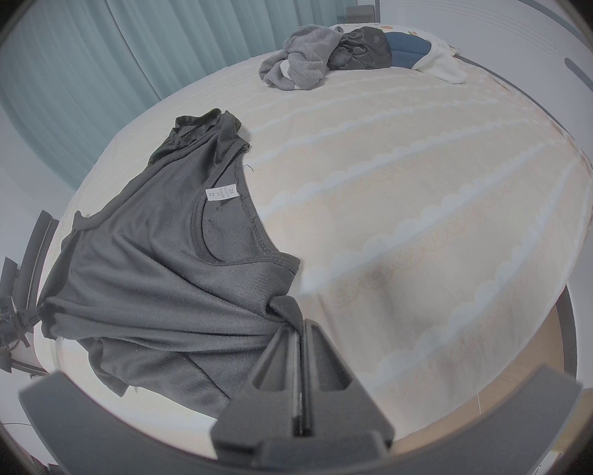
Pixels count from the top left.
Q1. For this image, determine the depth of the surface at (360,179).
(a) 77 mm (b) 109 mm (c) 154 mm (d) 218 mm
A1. c

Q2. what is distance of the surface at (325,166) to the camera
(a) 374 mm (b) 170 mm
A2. b

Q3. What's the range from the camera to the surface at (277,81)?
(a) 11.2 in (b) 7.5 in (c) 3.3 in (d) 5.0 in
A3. a

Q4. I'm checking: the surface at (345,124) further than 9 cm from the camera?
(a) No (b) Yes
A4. b

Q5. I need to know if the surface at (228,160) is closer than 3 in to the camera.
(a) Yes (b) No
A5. b

